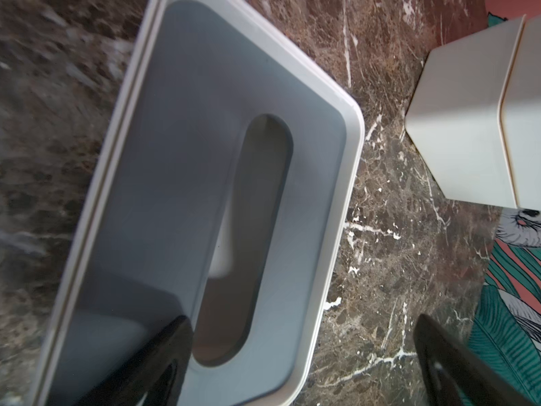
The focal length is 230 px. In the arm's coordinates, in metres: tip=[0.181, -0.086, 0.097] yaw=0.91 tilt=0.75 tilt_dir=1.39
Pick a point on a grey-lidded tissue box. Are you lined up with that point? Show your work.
Grey-lidded tissue box: pixel (191, 141)
Where the gripper would land, going straight down: (264, 295)
Offset right in the picture: about -0.028 m
Offset up in the picture: about 0.072 m
Picture right, in the arm's axes = (cos(yaw), sin(yaw)) = (cos(0.91), sin(0.91)) = (0.614, 0.790)
Picture up, in the arm's axes = (-sin(yaw), cos(yaw)) = (-0.790, 0.614)
Move = offset right * picture right + offset up * picture up = -0.028 * (0.614, 0.790) + 0.072 * (-0.790, 0.614) = (-0.074, 0.022) m
Goal = tip + move = (0.181, -0.086) + (-0.074, 0.022) = (0.107, -0.064) m
Distance to move = sqrt((-0.074)^2 + 0.022^2) = 0.077 m
Lined up (within 0.02 m)? 0.077 >= 0.02, so no
